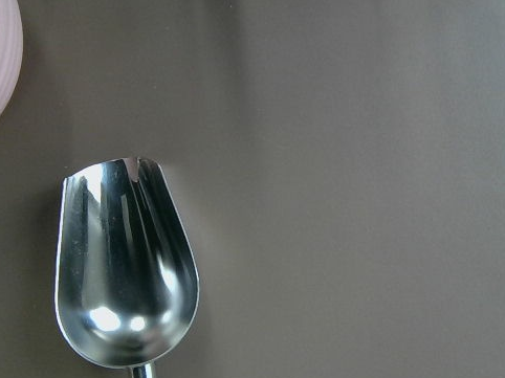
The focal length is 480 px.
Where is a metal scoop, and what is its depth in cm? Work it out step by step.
Position in the image: (128, 280)
Edge pixels: (56, 313), (194, 313)
Span in pixels = 194 - 56 = 138 px
True span ≈ 9.2 cm
Depth = focal length * true span / span in pixels = 480 * 9.2 / 138 = 32.0 cm
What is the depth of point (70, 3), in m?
0.36
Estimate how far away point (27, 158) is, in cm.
36.1
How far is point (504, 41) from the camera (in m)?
0.37
